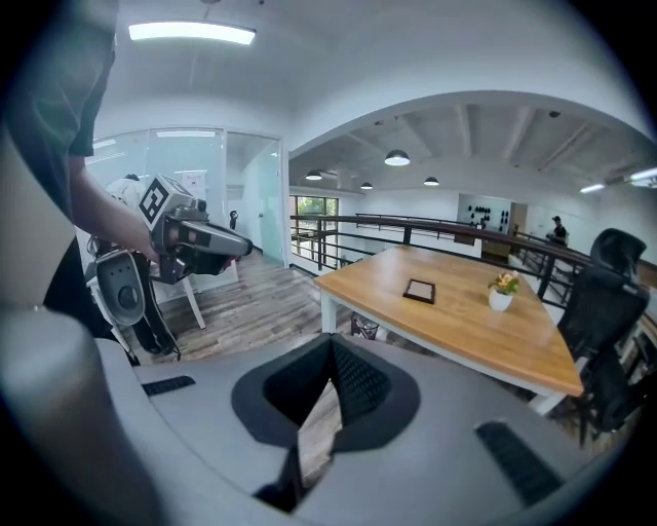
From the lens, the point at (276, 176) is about 2.5 meters away.
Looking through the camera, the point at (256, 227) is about 3.5 meters away.
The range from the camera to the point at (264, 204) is 3.0 meters.
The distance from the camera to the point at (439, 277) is 0.7 meters.
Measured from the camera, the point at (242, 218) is 3.8 meters away.
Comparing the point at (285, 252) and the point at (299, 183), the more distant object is the point at (299, 183).
